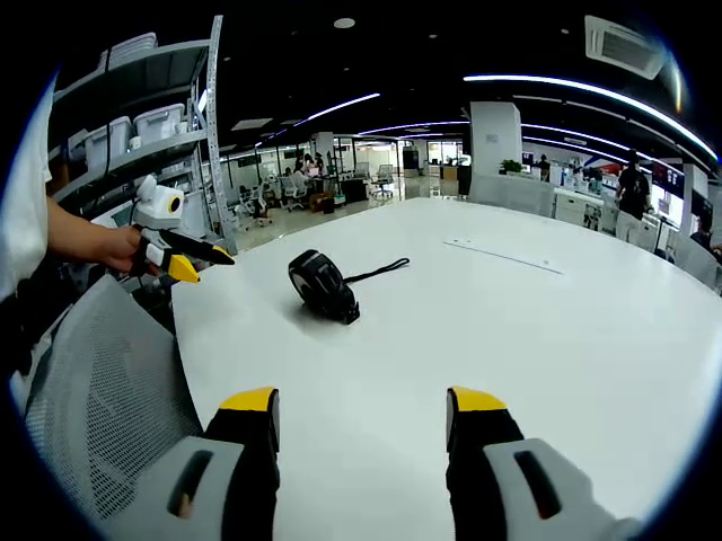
1. I want the depth gap: how far behind the surface at (376,335) is the surface at (512,120)? Use centimeters. Round it. Spell it out.
three hundred thirteen centimetres
2. Which object lies further away from the lens, the surface at (542,151) or the surface at (551,175)?
the surface at (542,151)
3. The surface at (513,109) is how far from the camera? Use centimeters. Round it. Spell it out.
three hundred thirty centimetres
4. Say the depth of the surface at (283,157). Use centimeters. Round it. Spell it out.
five hundred sixteen centimetres
5. camera to the surface at (340,170) distance pls
Use centimeters. Round it. Spell it out.
five hundred twenty-nine centimetres
